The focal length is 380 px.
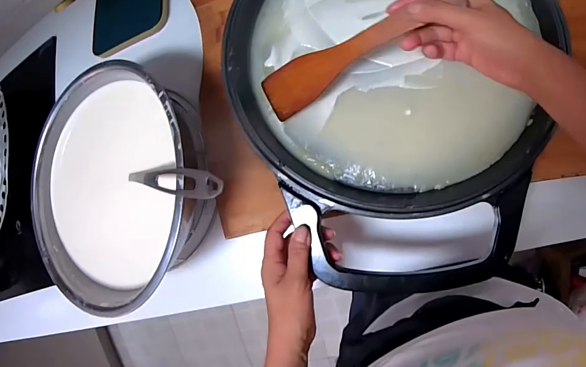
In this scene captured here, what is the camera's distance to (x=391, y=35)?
0.966 feet

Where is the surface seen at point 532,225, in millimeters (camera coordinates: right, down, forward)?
(306, 45, 415)

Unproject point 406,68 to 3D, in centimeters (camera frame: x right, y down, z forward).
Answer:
(10.4, -11.6, 35.1)

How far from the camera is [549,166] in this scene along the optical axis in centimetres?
36.2

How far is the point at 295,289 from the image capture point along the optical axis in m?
0.326

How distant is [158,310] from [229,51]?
15.46 inches

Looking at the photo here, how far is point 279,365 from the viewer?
312 millimetres

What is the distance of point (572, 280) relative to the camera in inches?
31.22

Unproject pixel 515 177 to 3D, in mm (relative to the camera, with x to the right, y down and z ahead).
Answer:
(201, -12, 305)

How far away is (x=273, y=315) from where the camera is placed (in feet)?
1.094

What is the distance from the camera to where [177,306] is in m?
0.541

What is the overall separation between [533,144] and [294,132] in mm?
235

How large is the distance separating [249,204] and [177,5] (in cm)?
33.0

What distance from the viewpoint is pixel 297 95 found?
360 millimetres

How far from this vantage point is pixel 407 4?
27.6 centimetres
